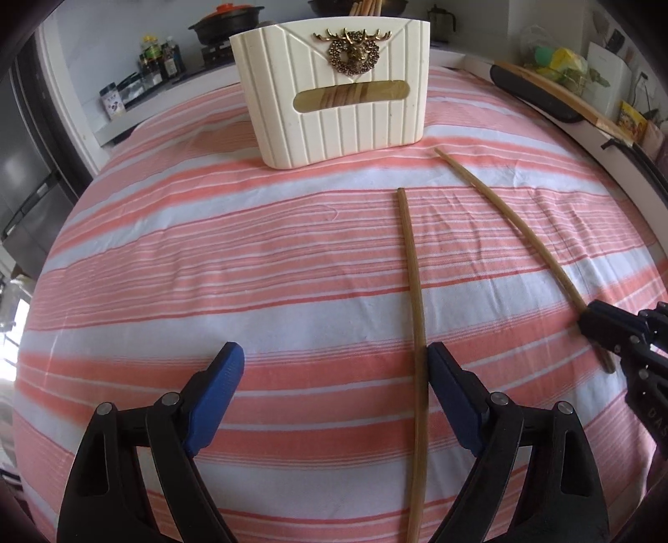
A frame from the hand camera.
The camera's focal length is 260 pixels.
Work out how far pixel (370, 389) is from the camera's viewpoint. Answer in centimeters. 10.7 centimeters.
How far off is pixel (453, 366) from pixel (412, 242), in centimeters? 8.2 centimeters.
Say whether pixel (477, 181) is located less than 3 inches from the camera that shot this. No.
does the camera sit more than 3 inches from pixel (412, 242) Yes.
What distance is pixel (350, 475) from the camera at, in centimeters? 8.5 centimeters.
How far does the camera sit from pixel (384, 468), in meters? 0.086 meters.
